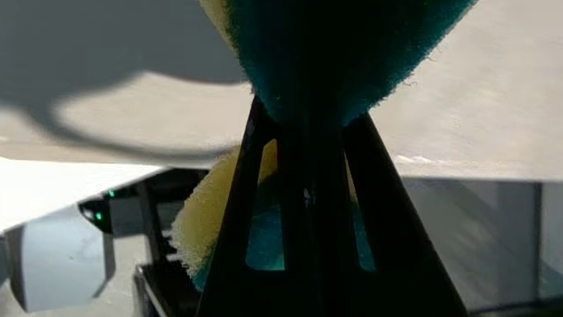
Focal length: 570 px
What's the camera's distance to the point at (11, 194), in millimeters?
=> 332
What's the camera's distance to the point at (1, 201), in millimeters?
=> 331
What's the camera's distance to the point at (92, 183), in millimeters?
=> 340
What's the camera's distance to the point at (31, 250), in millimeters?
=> 990
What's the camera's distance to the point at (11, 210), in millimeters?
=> 335
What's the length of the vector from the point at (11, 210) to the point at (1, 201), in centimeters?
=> 0.8
